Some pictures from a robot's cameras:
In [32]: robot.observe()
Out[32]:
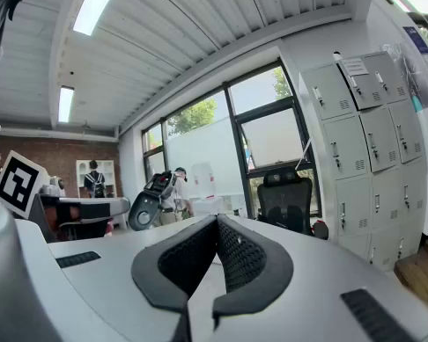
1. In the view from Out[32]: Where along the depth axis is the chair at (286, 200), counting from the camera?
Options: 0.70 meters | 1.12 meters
1.12 meters
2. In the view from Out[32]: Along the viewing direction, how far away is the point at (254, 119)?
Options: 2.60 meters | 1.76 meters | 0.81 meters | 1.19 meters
1.76 meters
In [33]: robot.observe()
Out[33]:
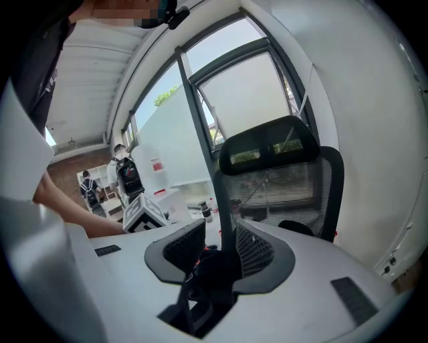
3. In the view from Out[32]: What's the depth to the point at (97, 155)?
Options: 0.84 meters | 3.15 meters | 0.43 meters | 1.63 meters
3.15 meters
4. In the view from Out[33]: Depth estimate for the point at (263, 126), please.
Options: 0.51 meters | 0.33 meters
0.33 meters
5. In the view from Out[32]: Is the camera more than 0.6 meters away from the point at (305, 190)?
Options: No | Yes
Yes
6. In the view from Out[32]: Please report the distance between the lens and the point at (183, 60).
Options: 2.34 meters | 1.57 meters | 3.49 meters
1.57 meters
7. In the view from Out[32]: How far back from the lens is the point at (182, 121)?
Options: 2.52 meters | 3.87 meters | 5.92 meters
2.52 meters
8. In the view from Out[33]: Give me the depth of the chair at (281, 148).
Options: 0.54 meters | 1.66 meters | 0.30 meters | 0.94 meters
0.30 meters
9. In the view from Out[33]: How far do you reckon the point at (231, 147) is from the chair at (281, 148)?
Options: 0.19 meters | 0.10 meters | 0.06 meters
0.19 meters
